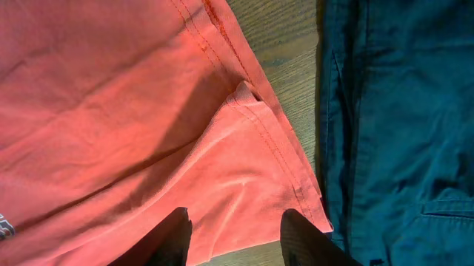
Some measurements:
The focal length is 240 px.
lateral correction for the red cloth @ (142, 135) = left
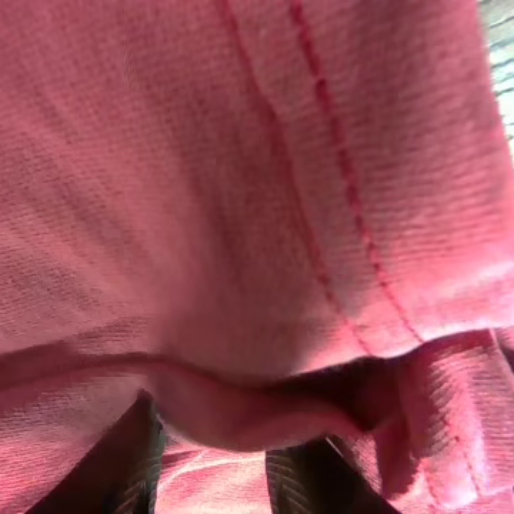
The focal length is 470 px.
lateral correction for the red cloth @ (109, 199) = left
